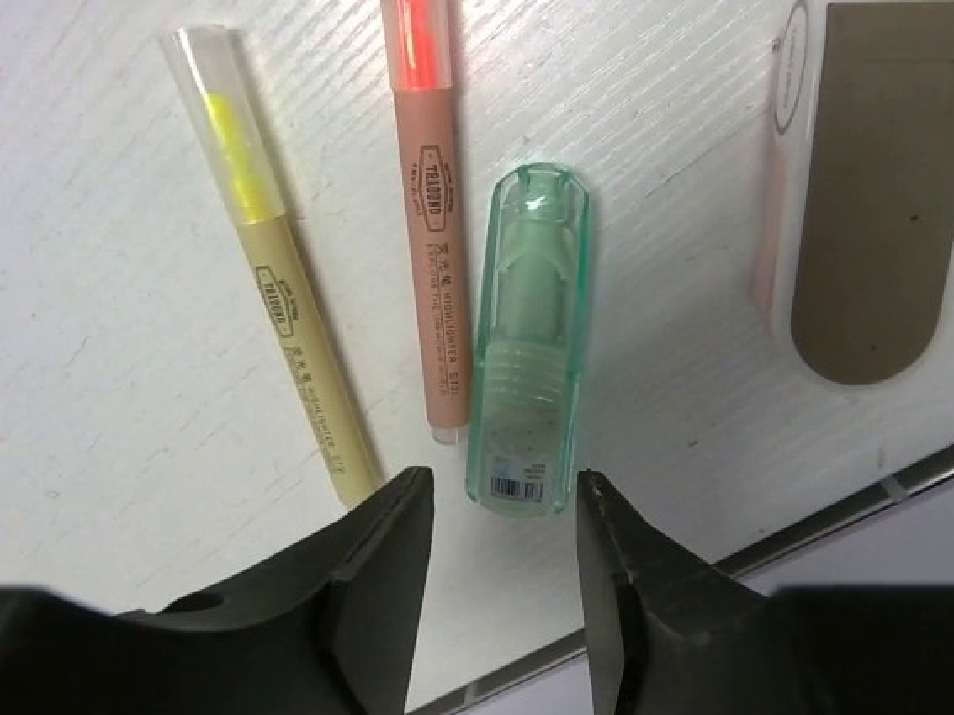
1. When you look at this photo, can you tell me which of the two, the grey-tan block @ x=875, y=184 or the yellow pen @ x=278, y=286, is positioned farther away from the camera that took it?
the yellow pen
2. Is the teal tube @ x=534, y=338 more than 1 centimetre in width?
yes
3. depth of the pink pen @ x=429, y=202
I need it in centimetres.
13.9 centimetres
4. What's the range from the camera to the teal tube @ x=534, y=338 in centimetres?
15.0 centimetres
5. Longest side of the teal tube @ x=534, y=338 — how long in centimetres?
8.3 centimetres
